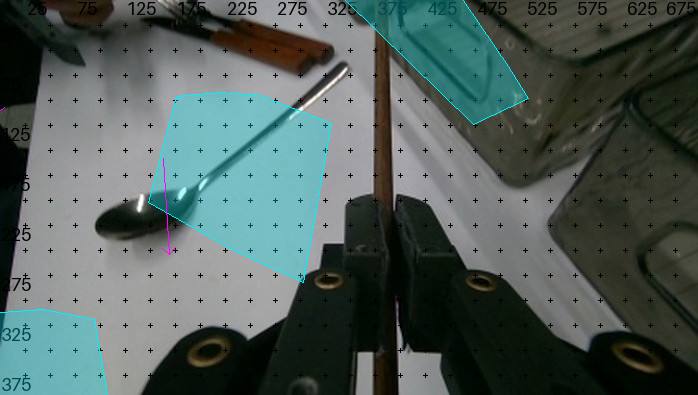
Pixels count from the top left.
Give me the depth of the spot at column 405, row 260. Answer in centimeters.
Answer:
7.9 centimetres
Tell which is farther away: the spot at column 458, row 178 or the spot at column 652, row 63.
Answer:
the spot at column 458, row 178
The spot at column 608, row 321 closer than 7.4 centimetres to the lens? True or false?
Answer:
false
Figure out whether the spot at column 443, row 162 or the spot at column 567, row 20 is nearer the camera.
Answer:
the spot at column 443, row 162
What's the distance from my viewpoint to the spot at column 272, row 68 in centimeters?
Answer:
26.8 centimetres
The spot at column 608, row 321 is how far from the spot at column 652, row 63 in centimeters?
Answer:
10.2 centimetres
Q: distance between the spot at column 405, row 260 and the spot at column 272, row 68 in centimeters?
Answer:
23.0 centimetres
